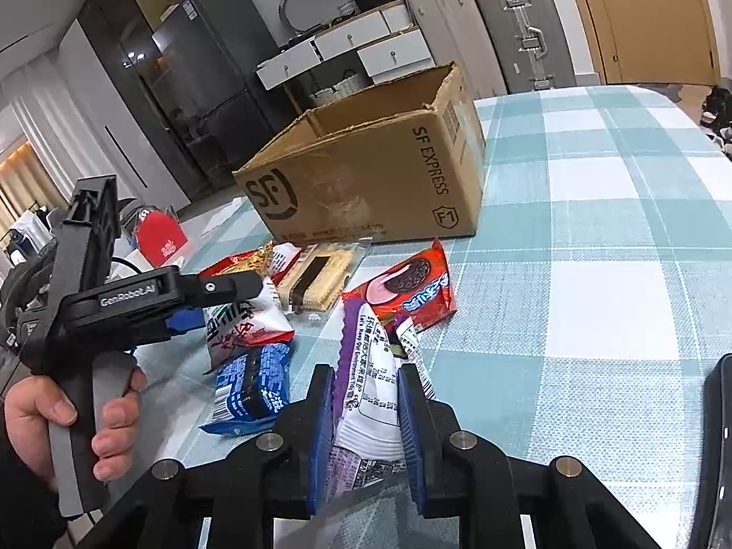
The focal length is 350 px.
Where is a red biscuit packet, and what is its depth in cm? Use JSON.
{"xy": [413, 288], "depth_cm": 19.5}
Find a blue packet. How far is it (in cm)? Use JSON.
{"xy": [253, 383], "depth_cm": 19.7}
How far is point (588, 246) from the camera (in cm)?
19.7
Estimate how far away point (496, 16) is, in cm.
109.9
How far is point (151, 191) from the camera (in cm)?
287.0
